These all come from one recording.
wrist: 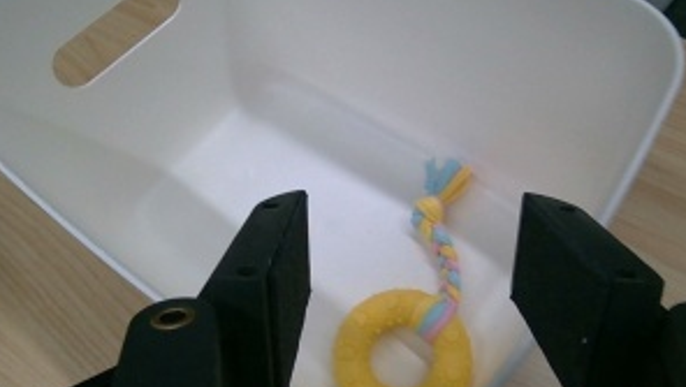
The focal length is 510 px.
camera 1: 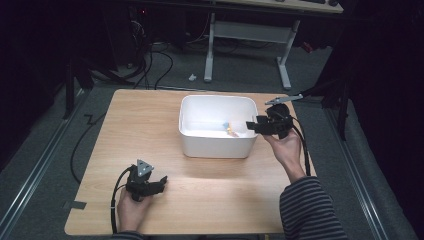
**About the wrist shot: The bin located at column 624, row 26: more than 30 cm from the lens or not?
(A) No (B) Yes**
(A) No

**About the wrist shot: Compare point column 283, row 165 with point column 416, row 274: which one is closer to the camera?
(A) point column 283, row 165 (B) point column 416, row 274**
(B) point column 416, row 274

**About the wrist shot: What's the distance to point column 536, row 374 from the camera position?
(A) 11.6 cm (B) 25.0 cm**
(B) 25.0 cm

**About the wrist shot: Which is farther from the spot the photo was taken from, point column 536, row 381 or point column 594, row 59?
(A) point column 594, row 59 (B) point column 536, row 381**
(B) point column 536, row 381

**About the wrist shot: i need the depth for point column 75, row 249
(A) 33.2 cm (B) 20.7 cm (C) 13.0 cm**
(A) 33.2 cm

